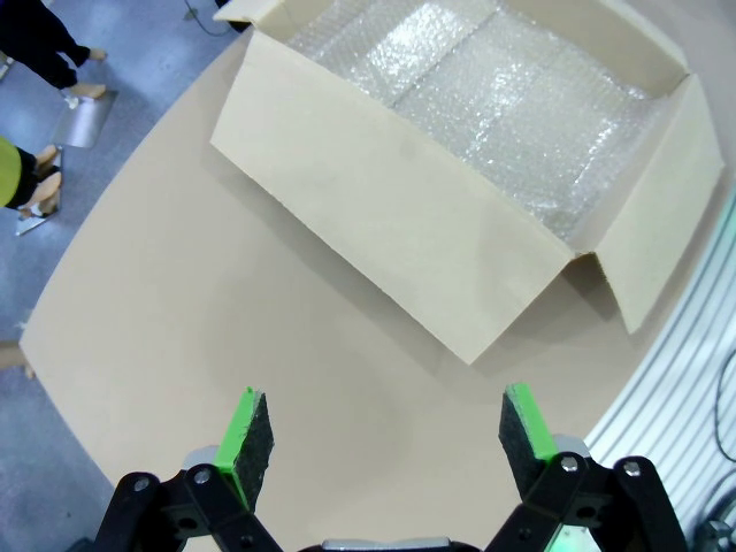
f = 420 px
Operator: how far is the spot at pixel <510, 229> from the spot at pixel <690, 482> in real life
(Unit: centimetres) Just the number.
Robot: 37.2
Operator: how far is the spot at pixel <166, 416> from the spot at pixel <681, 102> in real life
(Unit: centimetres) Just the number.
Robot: 61.3
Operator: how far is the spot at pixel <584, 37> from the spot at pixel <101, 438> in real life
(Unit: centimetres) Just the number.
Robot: 73.6
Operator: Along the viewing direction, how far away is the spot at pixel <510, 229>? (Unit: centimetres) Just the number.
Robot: 29.6
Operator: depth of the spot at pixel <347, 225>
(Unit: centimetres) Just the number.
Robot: 35.9
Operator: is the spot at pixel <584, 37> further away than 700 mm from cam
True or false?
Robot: False
